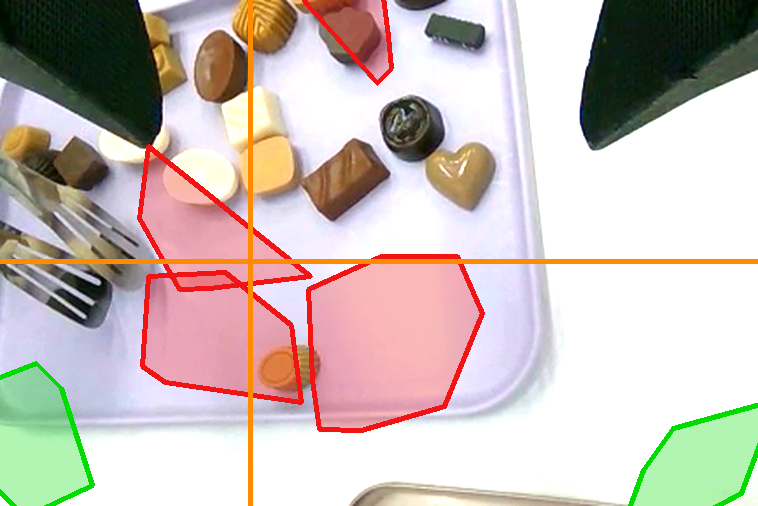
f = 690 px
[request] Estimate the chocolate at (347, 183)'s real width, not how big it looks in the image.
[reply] 0.023 metres
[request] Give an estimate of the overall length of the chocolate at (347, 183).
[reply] 0.036 metres
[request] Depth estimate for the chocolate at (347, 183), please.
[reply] 0.304 metres
